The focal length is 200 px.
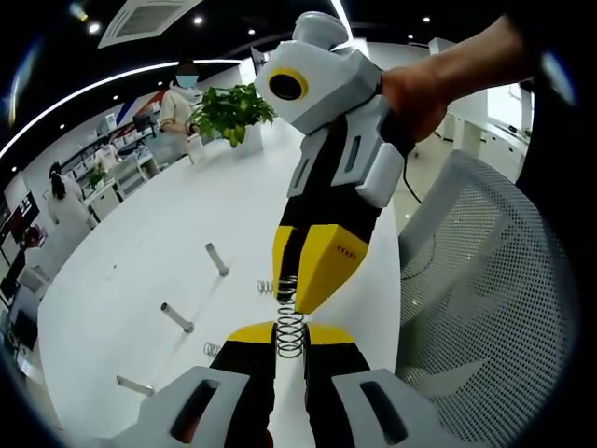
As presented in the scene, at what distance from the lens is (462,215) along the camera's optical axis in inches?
6.97

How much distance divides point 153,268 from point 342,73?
424 millimetres

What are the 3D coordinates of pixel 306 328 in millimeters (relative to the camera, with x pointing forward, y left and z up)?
(98, -7, -51)

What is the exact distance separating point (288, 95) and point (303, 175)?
6.0cm

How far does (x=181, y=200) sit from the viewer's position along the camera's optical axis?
54.3cm

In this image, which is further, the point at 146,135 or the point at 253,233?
the point at 146,135

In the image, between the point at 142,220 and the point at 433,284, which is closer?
the point at 433,284

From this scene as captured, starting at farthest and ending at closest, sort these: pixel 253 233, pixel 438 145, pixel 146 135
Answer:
pixel 146 135 > pixel 438 145 > pixel 253 233

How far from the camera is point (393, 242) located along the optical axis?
282 mm

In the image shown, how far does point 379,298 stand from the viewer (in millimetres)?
216

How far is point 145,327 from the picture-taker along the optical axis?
0.712 ft

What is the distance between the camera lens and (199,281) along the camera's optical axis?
28.1 centimetres

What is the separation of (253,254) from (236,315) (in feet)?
0.359

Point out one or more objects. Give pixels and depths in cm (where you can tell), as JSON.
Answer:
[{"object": "spring", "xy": [291, 322]}, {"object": "table", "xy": [141, 243], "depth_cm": 40.0}]

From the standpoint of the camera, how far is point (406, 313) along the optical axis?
0.748 ft

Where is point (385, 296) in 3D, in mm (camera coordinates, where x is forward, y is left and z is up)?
(216, -114, -78)

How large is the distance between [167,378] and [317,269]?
0.808 ft

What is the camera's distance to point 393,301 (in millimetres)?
208
